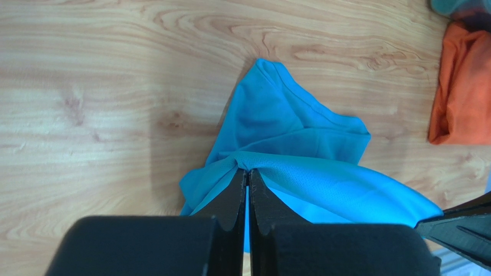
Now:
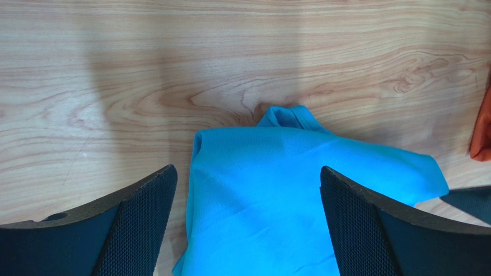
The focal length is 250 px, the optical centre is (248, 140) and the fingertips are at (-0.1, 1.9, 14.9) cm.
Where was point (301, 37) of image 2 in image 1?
[305, 7]
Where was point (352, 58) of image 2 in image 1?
[338, 32]
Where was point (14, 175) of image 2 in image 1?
[111, 46]
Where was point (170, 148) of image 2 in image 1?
[211, 59]
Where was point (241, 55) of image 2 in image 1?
[267, 8]
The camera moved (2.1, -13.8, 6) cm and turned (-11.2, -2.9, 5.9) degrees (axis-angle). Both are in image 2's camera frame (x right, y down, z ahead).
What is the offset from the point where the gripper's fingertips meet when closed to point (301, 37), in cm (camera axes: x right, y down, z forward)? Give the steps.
In image 1: (305, 7)
Lens distortion: small
With the camera's turn undone = (305, 7) rotated by (11.2, 2.9, -5.9) degrees = (309, -73)
Parallax in y = -73 - 37 = -110 px
Pixels from centre = -73 - 140 = -213 px
Depth = (focal length * move down - pixels from centre * move ahead) / parallax = (250 * (-13.8) - (-213) * 6) / (-110) = (-3450 - (-1278)) / (-110) = -2172 / (-110) = 19.7 cm
Right of the camera = (x - centre x) * depth / focal length = (301 - 248) * 19.7 / 250 = 4.2 cm
Down from the camera = (y - centre y) * depth / focal length = (37 - 140) * 19.7 / 250 = -8.1 cm
From the fingertips = (right, down, depth) - fingertips = (4.2, -8.1, 19.7) - (-0.1, 1.9, 14.9) = (4.3, -10.0, 4.8) cm
Between the fingers? no
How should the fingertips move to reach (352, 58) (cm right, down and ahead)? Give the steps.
In image 1: (338, 32)
Lens distortion: small
With the camera's turn undone = (338, 32) rotated by (11.2, 2.9, -5.9) degrees = (348, -46)
Parallax in y = -46 - 58 = -104 px
Pixels from centre = -46 - 140 = -186 px
Depth = (focal length * move down - pixels from centre * move ahead) / parallax = (250 * (-13.8) - (-186) * 6) / (-104) = (-3450 - (-1116)) / (-104) = -2334 / (-104) = 22.4 cm
Right of the camera = (x - centre x) * depth / focal length = (352 - 248) * 22.4 / 250 = 9.3 cm
Down from the camera = (y - centre y) * depth / focal length = (58 - 140) * 22.4 / 250 = -7.3 cm
From the fingertips = (right, down, depth) - fingertips = (9.3, -7.3, 22.4) - (-0.1, 1.9, 14.9) = (9.4, -9.2, 7.5) cm
Between the fingers? no
